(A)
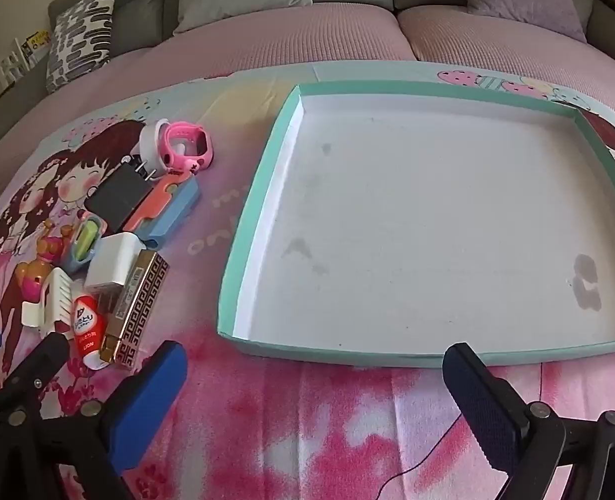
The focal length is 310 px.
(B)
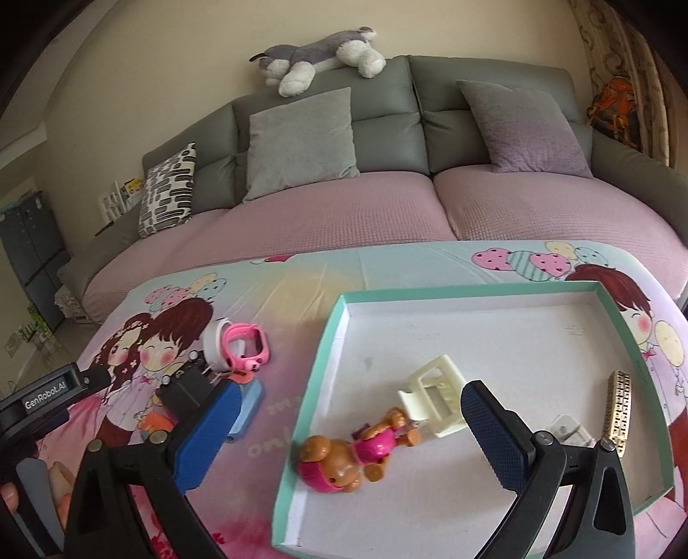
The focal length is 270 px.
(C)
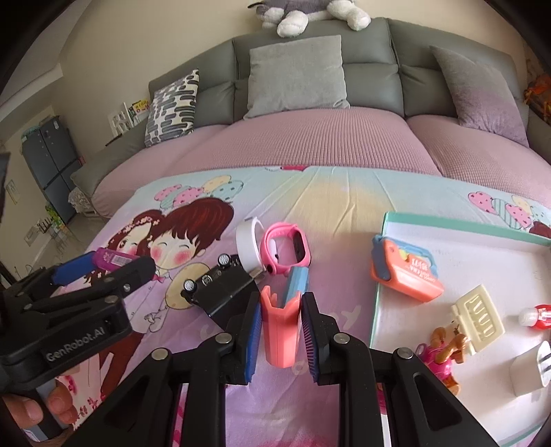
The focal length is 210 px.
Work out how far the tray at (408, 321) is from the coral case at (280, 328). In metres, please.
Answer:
0.116
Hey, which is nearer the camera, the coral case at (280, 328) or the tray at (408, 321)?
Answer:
coral case
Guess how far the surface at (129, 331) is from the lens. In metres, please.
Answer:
0.073
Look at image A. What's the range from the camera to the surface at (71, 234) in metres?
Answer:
0.208
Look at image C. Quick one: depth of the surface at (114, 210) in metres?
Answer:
0.802
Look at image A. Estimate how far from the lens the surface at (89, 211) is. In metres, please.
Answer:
0.199
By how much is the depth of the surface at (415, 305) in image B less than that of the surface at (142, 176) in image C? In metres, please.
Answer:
0.411
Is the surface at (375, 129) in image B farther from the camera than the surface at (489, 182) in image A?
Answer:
yes
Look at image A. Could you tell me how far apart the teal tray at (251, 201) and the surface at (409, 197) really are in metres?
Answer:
0.103
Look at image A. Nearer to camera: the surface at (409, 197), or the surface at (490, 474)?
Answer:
surface at (490, 474)
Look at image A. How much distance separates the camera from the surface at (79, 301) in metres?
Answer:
0.174
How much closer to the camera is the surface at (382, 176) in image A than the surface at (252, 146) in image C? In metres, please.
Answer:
0.277
